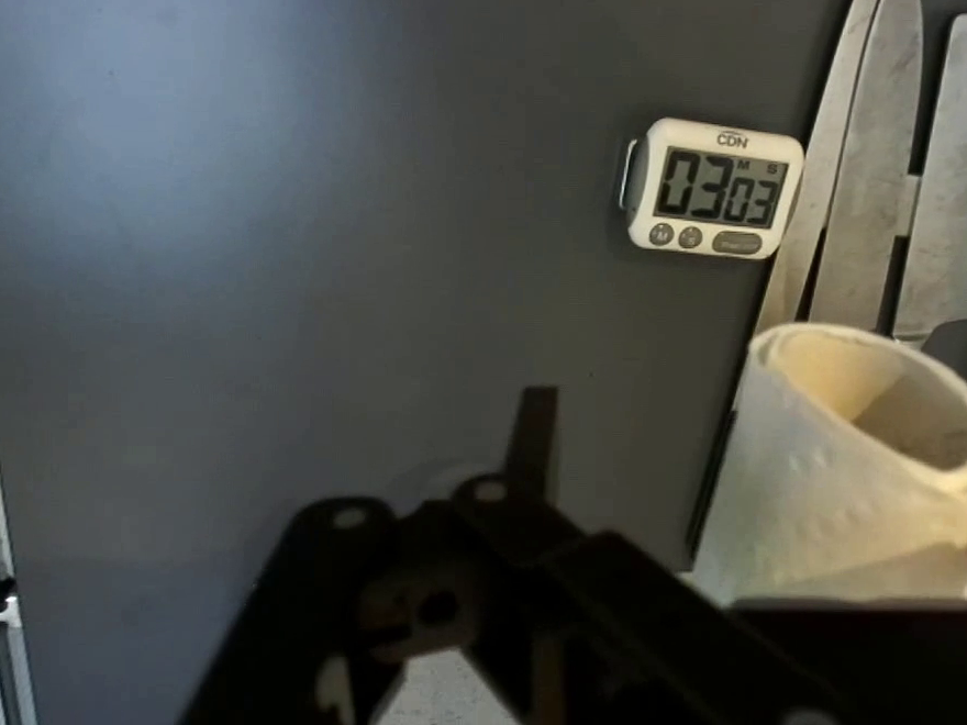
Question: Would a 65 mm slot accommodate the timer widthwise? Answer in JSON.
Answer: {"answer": false}

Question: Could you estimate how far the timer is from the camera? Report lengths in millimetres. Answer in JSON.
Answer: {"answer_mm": 384}

